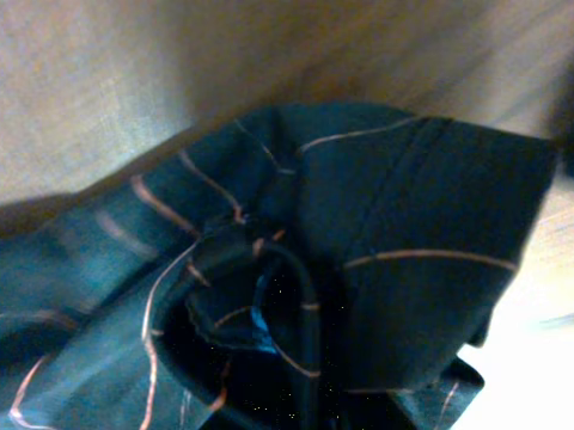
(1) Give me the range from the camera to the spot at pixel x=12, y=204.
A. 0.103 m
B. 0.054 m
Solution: A.
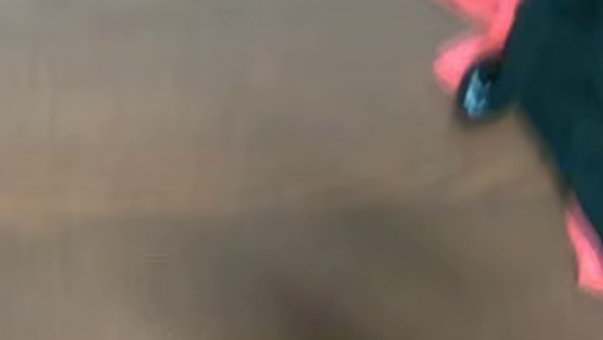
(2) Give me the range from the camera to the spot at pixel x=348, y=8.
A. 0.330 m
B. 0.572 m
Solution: B.
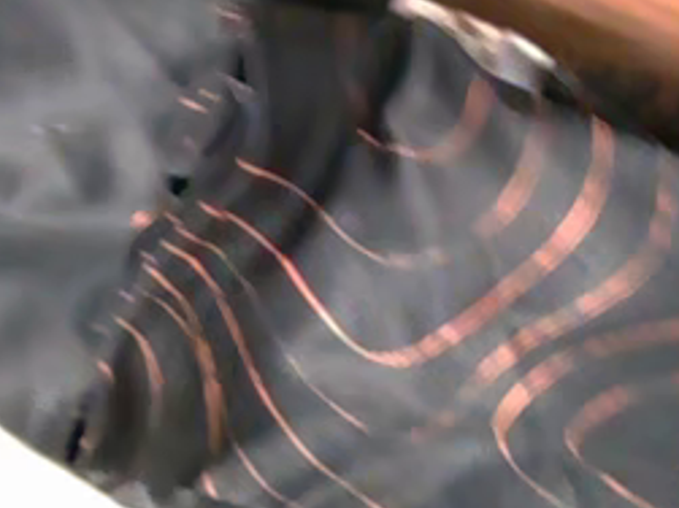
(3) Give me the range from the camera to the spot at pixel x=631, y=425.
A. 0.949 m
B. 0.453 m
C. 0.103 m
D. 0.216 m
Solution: D.
